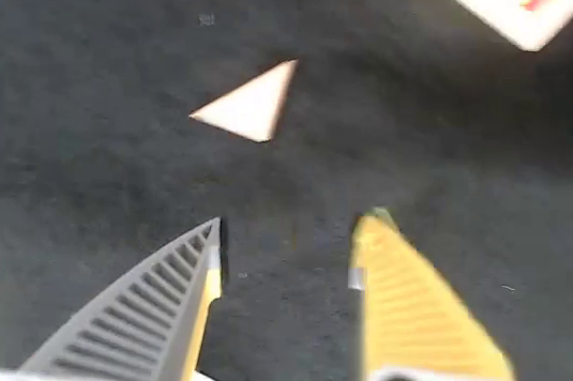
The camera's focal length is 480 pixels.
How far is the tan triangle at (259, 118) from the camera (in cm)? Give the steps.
Physical span: about 2.8 cm
Endpoints: (241, 86), (270, 137)
Apparent span = sqrt((270 - 241)^2 + (137 - 86)^2) = 59 px
Distance = focal length * physical span / apparent span = 480 * 2.8 / 59 = 22.8 cm
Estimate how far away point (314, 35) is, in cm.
20.6
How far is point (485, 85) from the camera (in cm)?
19.8
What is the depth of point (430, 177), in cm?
21.9
